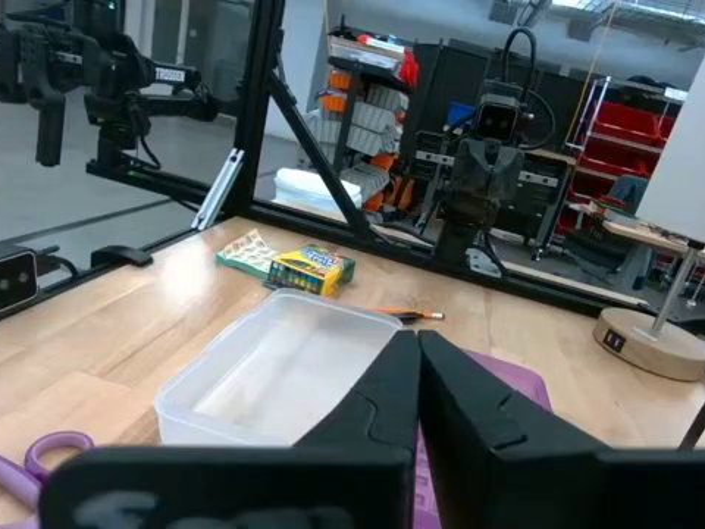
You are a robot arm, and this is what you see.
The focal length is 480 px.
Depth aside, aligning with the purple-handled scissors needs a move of 196 millimeters to the left and 140 millimeters down.
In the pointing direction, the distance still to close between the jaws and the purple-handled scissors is 100 millimeters.
